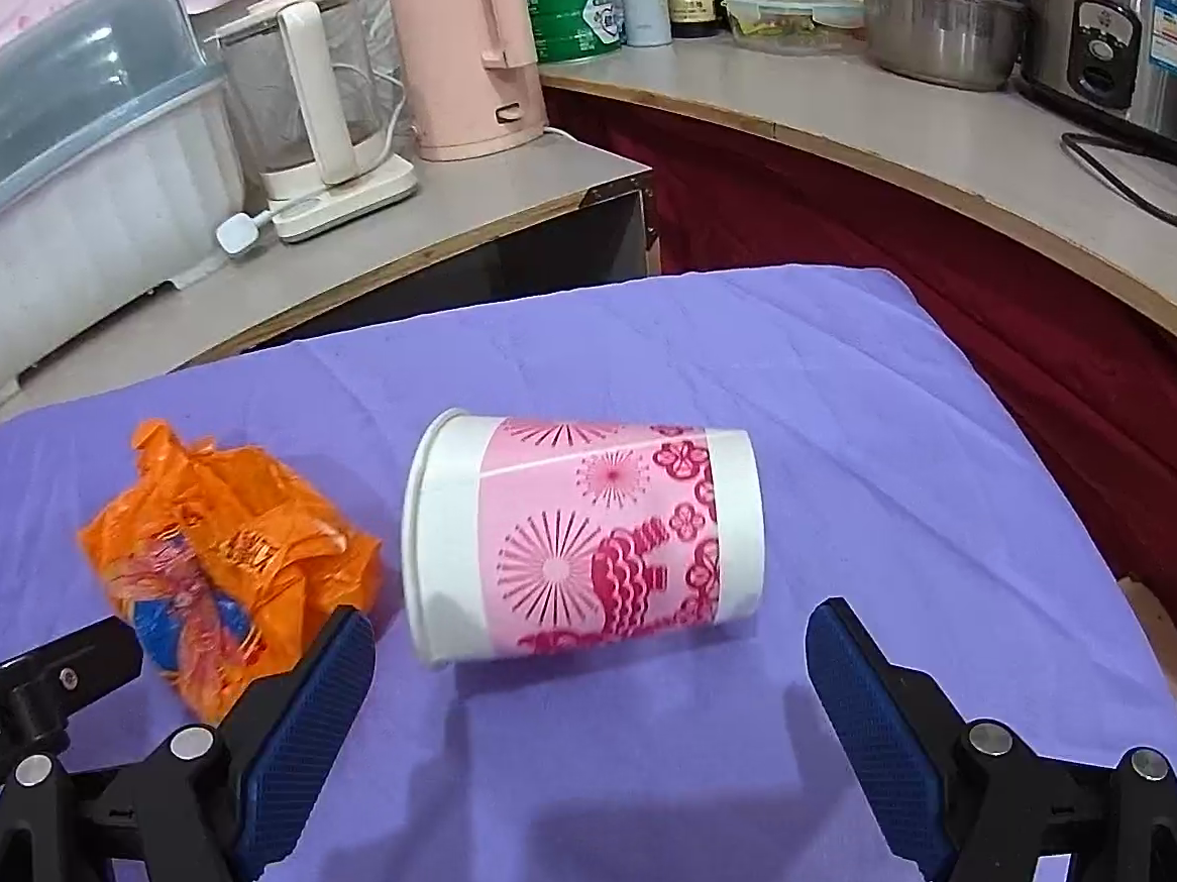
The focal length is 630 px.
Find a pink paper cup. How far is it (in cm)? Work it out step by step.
Position in the image: (545, 537)
Opposite edges: (402, 541), (762, 509)
Apparent size = √((762 − 402)² + (541 − 509)²) = 361 px
Real size ≈ 8.5 cm
Distance = focal length × real size / apparent size = 630 × 8.5 / 361 = 14.8 cm
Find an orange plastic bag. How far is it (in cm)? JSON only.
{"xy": [225, 560], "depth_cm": 17.2}
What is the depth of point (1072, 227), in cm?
25.8
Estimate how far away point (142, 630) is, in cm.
16.8
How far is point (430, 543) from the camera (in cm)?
14.2
